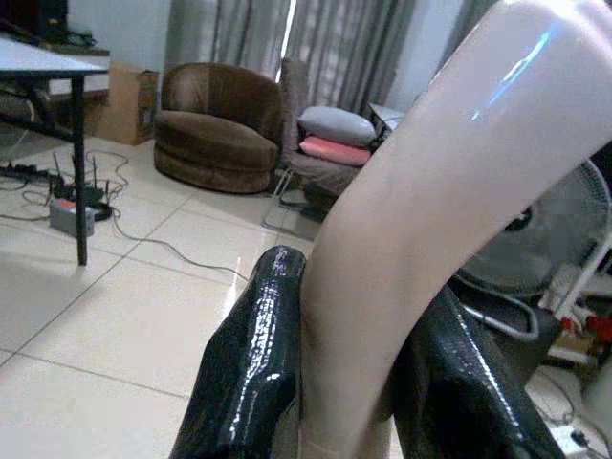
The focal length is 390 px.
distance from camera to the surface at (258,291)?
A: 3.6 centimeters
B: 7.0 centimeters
B: 7.0 centimeters
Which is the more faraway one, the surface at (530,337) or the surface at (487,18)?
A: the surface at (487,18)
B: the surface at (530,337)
B: the surface at (530,337)
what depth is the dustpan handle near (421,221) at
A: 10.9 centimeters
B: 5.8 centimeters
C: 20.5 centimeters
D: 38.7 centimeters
B: 5.8 centimeters
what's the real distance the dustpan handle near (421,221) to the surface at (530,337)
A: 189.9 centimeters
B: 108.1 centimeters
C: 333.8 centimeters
B: 108.1 centimeters
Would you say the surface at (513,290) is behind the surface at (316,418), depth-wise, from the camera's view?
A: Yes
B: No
A: Yes
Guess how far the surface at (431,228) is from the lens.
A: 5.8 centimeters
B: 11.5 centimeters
A: 5.8 centimeters
